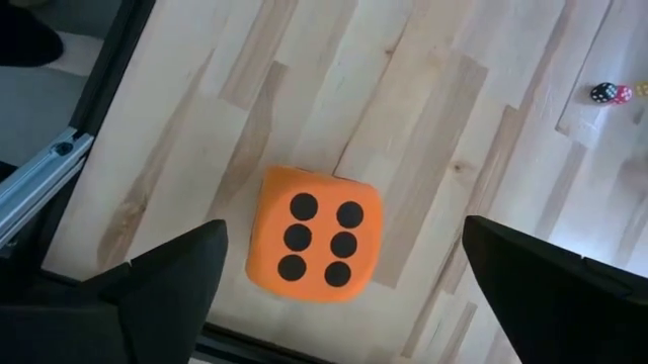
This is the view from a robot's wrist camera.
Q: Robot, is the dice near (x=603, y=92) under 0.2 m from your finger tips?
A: No
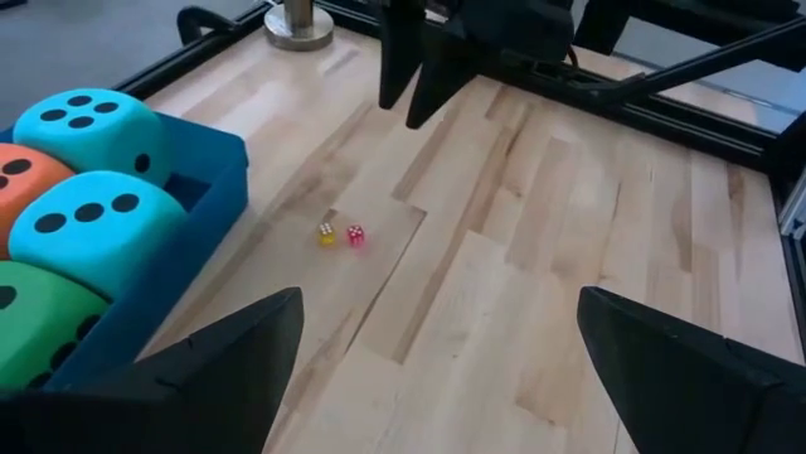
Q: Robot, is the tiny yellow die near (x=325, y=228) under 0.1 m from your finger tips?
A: No
